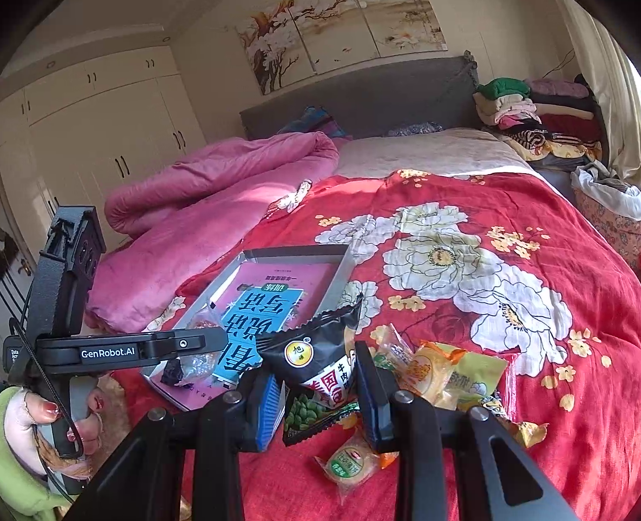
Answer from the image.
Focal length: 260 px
Q1. I want to know how far the spot @ (314,411) is from the camera. Roughly is fine.
A1. 9 centimetres.

Q2. Work out how far the black snack packet @ (318,357) is from the camera's viewpoint. Roughly is fine.
A2. 9 centimetres.

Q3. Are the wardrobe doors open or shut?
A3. The wardrobe doors are shut.

Q4. Find the distance between the black snack packet @ (318,357) and the point at (110,306). Roughly is fine.
A4. 51 centimetres.

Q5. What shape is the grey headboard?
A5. Roughly a long rectangle

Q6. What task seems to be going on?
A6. Moving snack packets into or out of a box

